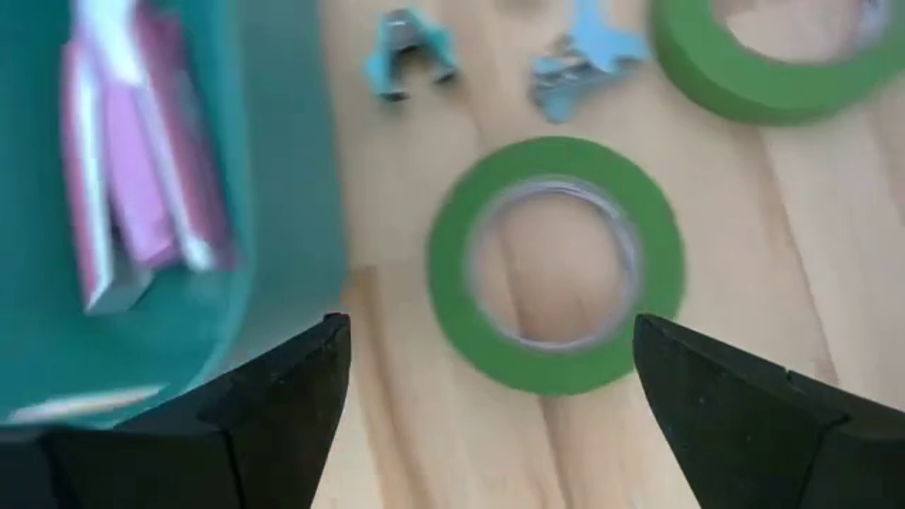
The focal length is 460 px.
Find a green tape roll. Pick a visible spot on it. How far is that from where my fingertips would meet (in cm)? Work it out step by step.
Where the fingertips would meet: pixel (498, 339), depth ≈ 11.0 cm
Green tape roll: pixel (545, 160), depth ≈ 21.2 cm
Forward = object depth − fingertip depth = 21.2 − 11.0 = 10.2 cm
Right of the fingertips ≈ 3.1 cm
Down from the fingertips ≈ -6.5 cm
Straight-line distance = √(forward² + right² + down²) = √(10.2² + 3.1² + (-6.5)²) = 12.5 cm
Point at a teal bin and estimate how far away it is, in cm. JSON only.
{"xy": [212, 318], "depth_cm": 25.3}
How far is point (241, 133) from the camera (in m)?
0.139
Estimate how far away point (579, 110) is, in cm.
23.8
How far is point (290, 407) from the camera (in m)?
0.075
